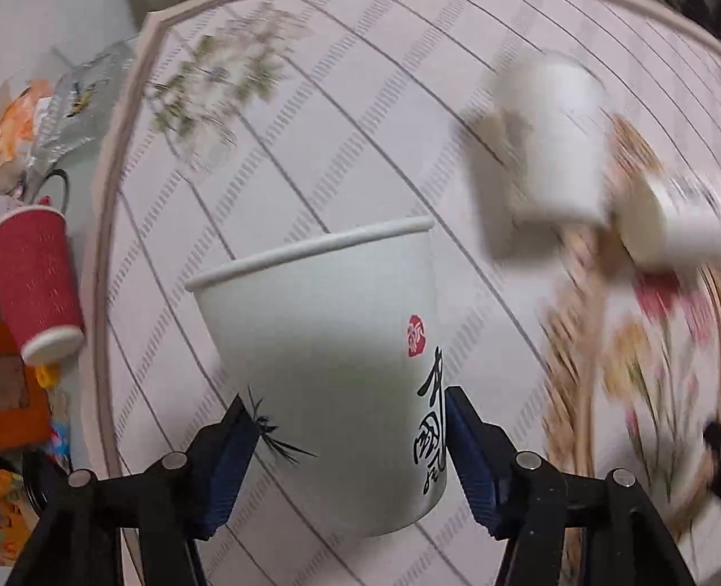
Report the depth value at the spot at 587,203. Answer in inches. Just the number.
6.1
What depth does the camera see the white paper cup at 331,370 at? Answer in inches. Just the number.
3.0
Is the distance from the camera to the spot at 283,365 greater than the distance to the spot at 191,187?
no
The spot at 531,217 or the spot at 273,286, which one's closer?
spot at 273,286
